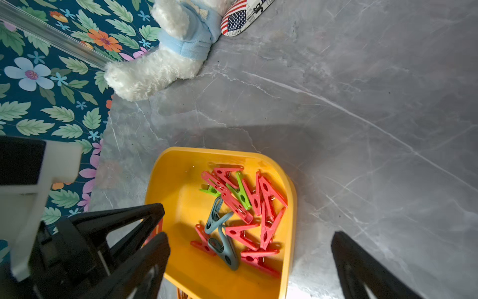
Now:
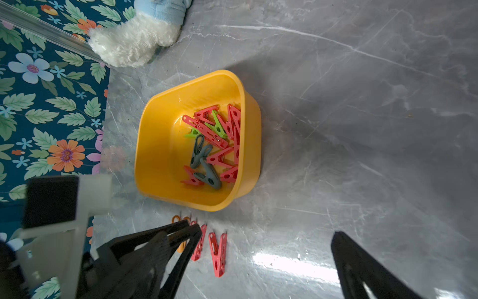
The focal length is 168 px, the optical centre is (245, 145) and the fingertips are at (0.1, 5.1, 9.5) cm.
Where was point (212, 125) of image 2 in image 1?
[235, 190]
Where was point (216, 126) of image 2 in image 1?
[240, 194]
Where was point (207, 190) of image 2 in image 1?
[221, 266]
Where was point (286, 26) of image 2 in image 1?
[330, 98]
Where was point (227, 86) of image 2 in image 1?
[261, 160]
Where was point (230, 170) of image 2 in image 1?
[255, 253]
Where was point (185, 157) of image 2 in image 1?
[198, 213]
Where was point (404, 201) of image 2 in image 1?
out of view
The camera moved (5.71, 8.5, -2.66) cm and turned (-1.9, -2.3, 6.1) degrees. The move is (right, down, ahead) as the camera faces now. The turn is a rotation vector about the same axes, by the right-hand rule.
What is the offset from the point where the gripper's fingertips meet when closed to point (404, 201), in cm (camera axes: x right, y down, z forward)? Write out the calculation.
In image 1: out of view, so can't triangulate
Estimated depth ≈ 15.4 cm
Right of the camera ≈ 14.6 cm
Down from the camera ≈ 4.8 cm
Offset = (right, down, depth) - fingertips = (14.6, 4.8, 15.4) - (0.1, 5.1, 9.5) = (14.5, -0.3, 5.9) cm
If I closed now, would that point be between the fingertips? no
